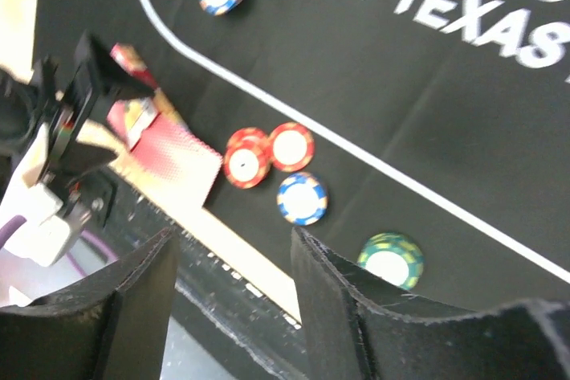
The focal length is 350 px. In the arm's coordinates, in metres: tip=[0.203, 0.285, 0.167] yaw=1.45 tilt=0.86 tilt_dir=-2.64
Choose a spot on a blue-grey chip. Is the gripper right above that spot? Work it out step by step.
Blue-grey chip: at (303, 198)
Where the gripper would land: (342, 201)
Error right in the picture ≈ -0.028 m
Error up in the picture ≈ 0.003 m
Picture right, in the arm's axes = (cos(yaw), sin(yaw)) = (cos(1.45), sin(1.45)) = (0.121, 0.993)
Picture up, in the arm's axes = (-sin(yaw), cos(yaw)) = (-0.993, 0.121)
Move = error right × picture right + error up × picture up = -0.028 × (0.121, 0.993) + 0.003 × (-0.993, 0.121) = (-0.006, -0.027) m
New position = tip + move = (0.203, 0.285) + (-0.006, -0.027) = (0.197, 0.258) m
Length of the move = √((-0.006)² + (-0.027)²) = 0.028 m
Lined up (within 0.02 m)? 0.028 ≥ 0.02, so no
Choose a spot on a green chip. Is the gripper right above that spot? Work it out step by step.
Green chip: at (390, 259)
Where the gripper would land: (342, 201)
Error right in the picture ≈ 0.040 m
Error up in the picture ≈ -0.036 m
Picture right, in the arm's axes = (cos(yaw), sin(yaw)) = (cos(1.45), sin(1.45)) = (0.121, 0.993)
Picture up, in the arm's axes = (-sin(yaw), cos(yaw)) = (-0.993, 0.121)
Move = error right × picture right + error up × picture up = 0.040 × (0.121, 0.993) + (-0.036) × (-0.993, 0.121) = (0.041, 0.035) m
New position = tip + move = (0.203, 0.285) + (0.041, 0.035) = (0.244, 0.320) m
Length of the move = √(0.041² + 0.035²) = 0.054 m
Lined up (within 0.02 m)? 0.054 ≥ 0.02, so no
